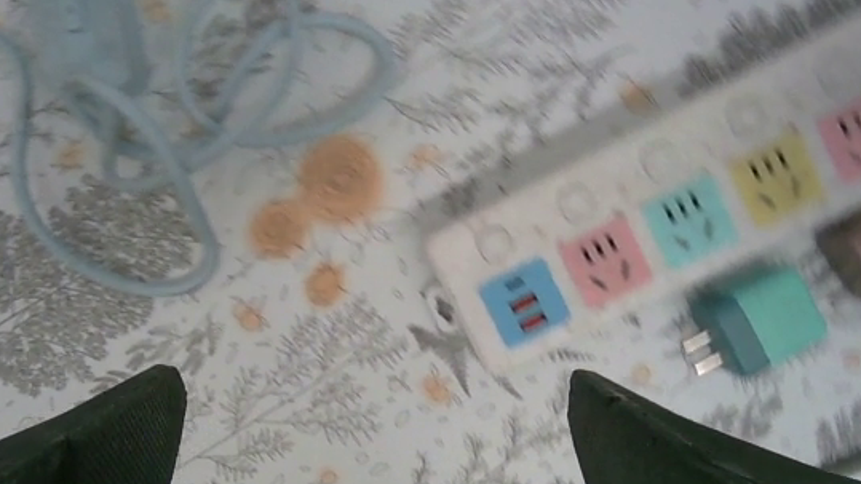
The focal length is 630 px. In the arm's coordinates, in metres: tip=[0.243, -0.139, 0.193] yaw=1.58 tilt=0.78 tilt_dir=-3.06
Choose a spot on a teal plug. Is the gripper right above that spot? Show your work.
Teal plug: pixel (759, 317)
Spot straight below the gripper: (400, 304)
Gap right in the image ~ 0.170 m
Gap up in the image ~ -0.002 m
Image right, in the arm's axes = (cos(yaw), sin(yaw)) = (cos(1.58), sin(1.58)) = (-0.009, 1.000)
Image up, in the arm's axes = (-sin(yaw), cos(yaw)) = (-1.000, -0.009)
Move = gap right * image right + gap up * image up = 0.170 * (-0.009, 1.000) + (-0.002) * (-1.000, -0.009) = (0.000, 0.170) m
Goal = tip + move = (0.243, -0.139) + (0.000, 0.170) = (0.243, 0.031) m
Distance to move = sqrt(0.000**2 + 0.170**2) = 0.170 m
Lined up (within 0.02 m)? 0.170 >= 0.02, so no
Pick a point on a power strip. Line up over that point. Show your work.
Power strip: pixel (769, 157)
Spot straight below the gripper: (400, 304)
Gap right in the image ~ 0.168 m
Gap up in the image ~ 0.072 m
Image right, in the arm's axes = (cos(yaw), sin(yaw)) = (cos(1.58), sin(1.58)) = (-0.009, 1.000)
Image up, in the arm's axes = (-sin(yaw), cos(yaw)) = (-1.000, -0.009)
Move = gap right * image right + gap up * image up = 0.168 * (-0.009, 1.000) + 0.072 * (-1.000, -0.009) = (-0.074, 0.167) m
Goal = tip + move = (0.243, -0.139) + (-0.074, 0.167) = (0.169, 0.028) m
Distance to move = sqrt((-0.074)**2 + 0.167**2) = 0.183 m
Lined up to begin with (within 0.02 m)? 0.183 >= 0.02, so no
